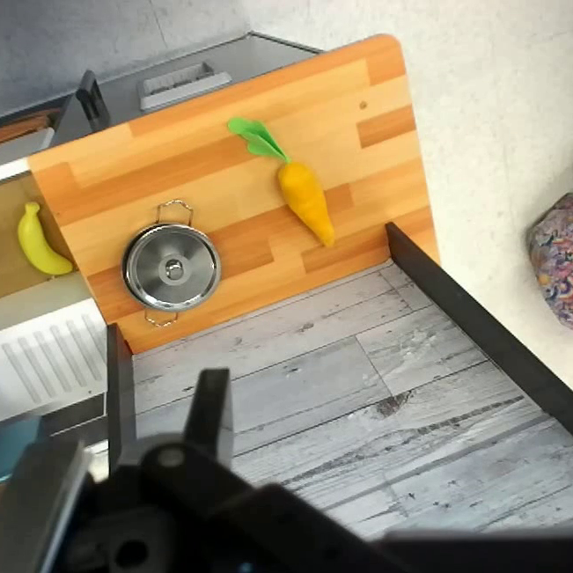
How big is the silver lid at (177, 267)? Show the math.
Physical size ≈ 9.9 cm
Edges: (122, 267), (220, 267)
Apparent size = 220 - 122 = 98 px
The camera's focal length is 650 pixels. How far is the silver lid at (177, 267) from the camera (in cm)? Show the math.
Depth = focal length * physical size / apparent size = 650 * 9.9 / 98 = 65.7 cm
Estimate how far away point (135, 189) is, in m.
0.67
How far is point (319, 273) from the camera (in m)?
0.75
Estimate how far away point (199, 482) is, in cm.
10.6
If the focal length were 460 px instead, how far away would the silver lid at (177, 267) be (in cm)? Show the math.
Depth = focal length * physical size / apparent size = 460 * 9.9 / 98 = 46.5 cm
